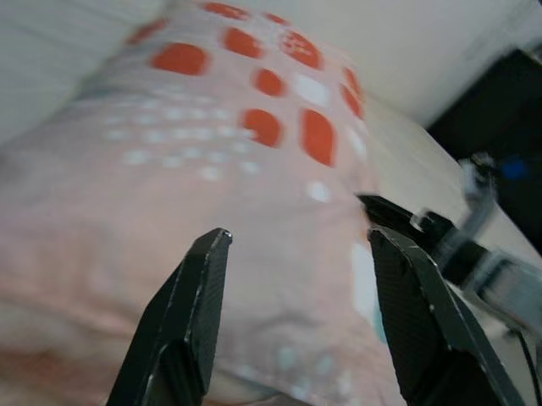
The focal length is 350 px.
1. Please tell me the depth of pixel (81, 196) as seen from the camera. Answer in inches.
It's 8.4 in away.
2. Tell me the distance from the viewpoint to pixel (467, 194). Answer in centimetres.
I'd estimate 36.4 cm.
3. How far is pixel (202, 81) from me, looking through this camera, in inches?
13.1 in from the camera.
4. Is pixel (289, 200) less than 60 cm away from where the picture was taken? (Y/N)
Y
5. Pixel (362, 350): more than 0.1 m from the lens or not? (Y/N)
Y
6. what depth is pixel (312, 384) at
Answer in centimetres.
Its depth is about 21.8 cm.
